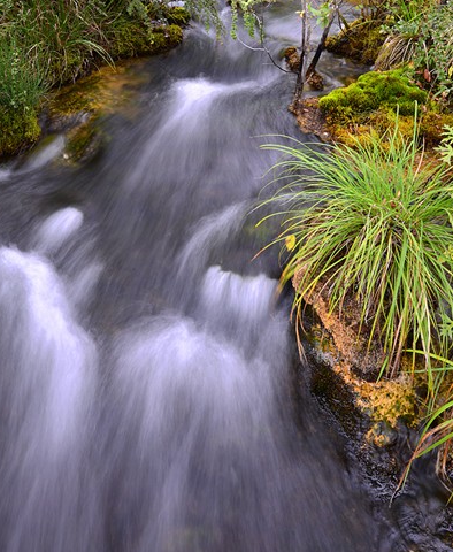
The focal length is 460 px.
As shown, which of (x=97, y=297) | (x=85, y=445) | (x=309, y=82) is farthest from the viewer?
(x=309, y=82)

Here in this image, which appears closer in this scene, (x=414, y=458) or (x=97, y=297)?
(x=414, y=458)

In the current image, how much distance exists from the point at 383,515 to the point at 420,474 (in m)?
0.27

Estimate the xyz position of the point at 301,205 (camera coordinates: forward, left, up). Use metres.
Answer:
(3.41, -0.56, 0.52)

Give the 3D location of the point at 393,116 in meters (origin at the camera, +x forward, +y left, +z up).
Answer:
(3.85, -1.40, 1.33)

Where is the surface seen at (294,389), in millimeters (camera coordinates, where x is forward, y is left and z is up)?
(2647, -397, -658)

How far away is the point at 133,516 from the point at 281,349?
3.99 feet

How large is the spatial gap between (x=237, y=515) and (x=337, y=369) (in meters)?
0.91

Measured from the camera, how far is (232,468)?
2.43 m

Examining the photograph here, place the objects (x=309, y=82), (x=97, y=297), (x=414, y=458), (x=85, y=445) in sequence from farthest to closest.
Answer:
(x=309, y=82) > (x=97, y=297) > (x=85, y=445) > (x=414, y=458)

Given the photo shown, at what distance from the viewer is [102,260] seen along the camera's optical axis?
347cm

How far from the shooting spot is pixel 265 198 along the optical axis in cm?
369

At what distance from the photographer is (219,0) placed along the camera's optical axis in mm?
6574

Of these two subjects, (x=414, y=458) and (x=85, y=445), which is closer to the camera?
(x=414, y=458)

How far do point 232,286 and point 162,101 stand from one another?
8.61 feet

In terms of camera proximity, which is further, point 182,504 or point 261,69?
point 261,69

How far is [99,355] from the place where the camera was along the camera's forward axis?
2.92 metres

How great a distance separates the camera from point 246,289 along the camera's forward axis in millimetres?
3100

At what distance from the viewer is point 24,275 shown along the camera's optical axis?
337cm

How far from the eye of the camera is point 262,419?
2598mm

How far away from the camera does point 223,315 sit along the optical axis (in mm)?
3060

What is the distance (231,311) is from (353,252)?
35.6 inches

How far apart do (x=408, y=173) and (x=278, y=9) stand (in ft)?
15.9
